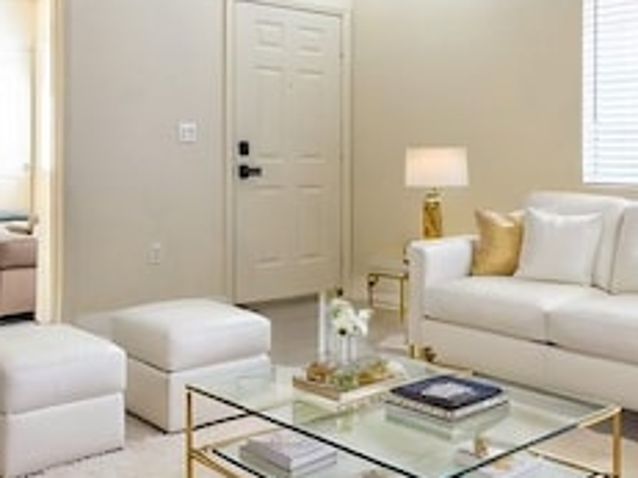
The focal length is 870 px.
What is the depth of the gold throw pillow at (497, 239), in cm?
432.0
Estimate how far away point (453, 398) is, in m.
2.54
